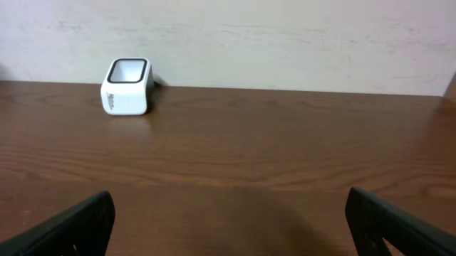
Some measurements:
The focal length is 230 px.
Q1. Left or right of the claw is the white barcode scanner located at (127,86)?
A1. Left.

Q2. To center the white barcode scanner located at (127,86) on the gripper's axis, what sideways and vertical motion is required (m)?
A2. Left: 0.195 meters, then down: 0.043 meters.

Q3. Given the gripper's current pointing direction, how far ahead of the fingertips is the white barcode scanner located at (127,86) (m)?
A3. 0.369 meters.

